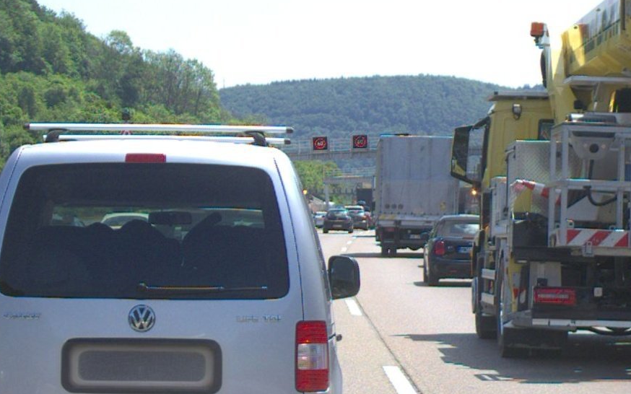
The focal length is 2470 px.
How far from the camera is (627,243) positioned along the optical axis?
22238 millimetres

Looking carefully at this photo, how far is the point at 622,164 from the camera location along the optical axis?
24.1m

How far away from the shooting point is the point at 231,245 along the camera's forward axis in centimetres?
1030

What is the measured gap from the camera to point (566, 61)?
94.8ft

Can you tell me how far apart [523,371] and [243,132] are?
12.2 metres

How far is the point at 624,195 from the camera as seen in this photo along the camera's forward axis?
2364 cm

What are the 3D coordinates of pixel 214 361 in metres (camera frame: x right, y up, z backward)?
(-0.42, -0.67, -10.13)

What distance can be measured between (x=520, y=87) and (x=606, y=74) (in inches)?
203

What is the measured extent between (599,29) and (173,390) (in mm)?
19189

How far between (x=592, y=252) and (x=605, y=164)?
125cm

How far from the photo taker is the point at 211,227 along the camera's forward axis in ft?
33.5

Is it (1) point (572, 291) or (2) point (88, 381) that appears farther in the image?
(1) point (572, 291)

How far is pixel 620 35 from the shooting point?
25960 millimetres

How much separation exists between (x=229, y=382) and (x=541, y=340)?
14827 mm

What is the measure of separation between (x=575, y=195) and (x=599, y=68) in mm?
5121

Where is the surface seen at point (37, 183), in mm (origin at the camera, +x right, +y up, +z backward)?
(-1149, 55, -10221)

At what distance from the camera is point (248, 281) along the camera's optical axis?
10327mm

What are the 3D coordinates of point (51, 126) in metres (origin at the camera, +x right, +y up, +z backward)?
(-1.19, 0.31, -11.14)

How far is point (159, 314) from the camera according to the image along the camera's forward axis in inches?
399
